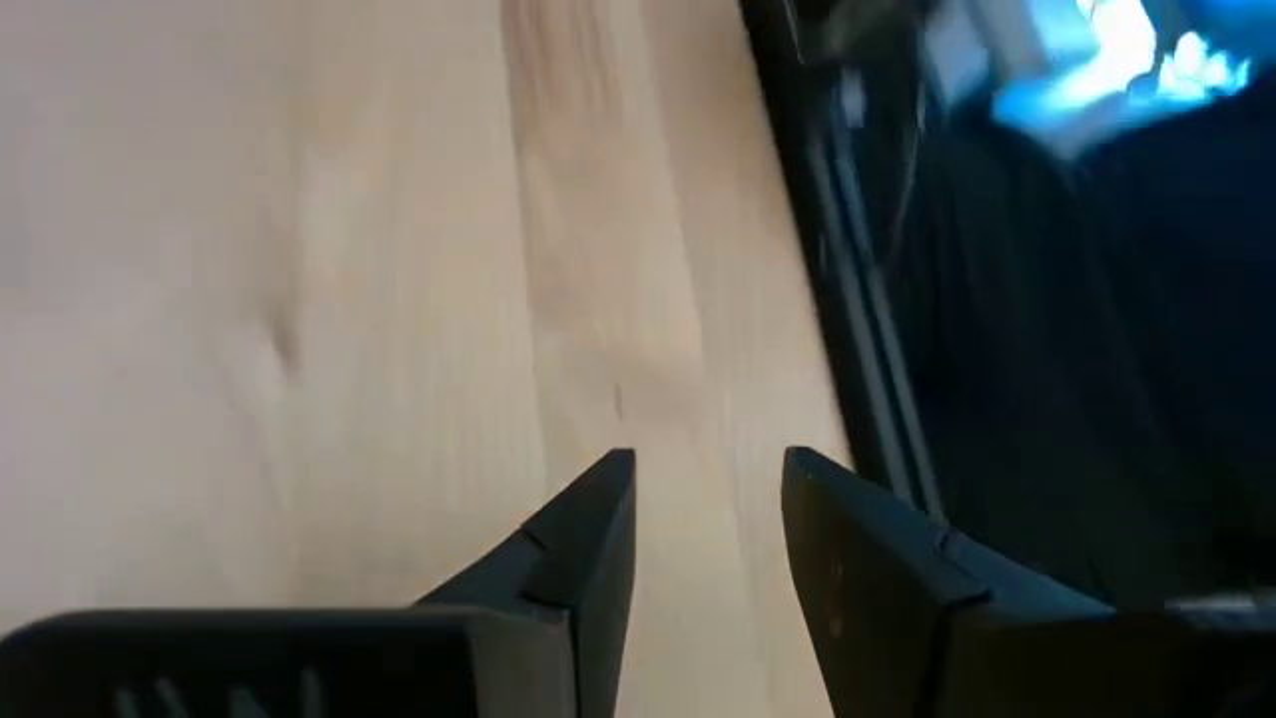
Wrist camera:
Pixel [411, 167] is 0 centimeters above the table.
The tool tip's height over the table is 4 centimeters.
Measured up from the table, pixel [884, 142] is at 2 centimeters.
